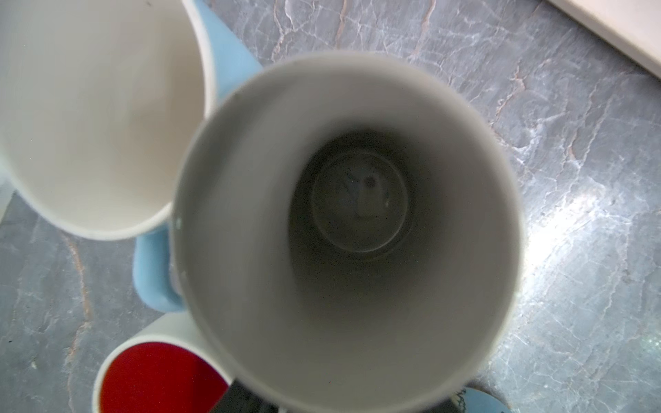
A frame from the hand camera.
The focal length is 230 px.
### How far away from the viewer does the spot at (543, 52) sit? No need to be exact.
Along the camera's viewing axis, the spot at (543, 52) is 14 centimetres out.

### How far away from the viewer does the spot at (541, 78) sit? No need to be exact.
Along the camera's viewing axis, the spot at (541, 78) is 14 centimetres out.

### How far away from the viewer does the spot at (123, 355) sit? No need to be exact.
Along the camera's viewing axis, the spot at (123, 355) is 11 centimetres out.

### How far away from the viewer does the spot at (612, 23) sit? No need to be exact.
Along the camera's viewing axis, the spot at (612, 23) is 13 centimetres out.

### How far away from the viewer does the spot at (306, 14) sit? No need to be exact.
Along the camera's viewing axis, the spot at (306, 14) is 16 centimetres out.

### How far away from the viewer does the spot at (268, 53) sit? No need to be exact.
Along the camera's viewing axis, the spot at (268, 53) is 16 centimetres out.

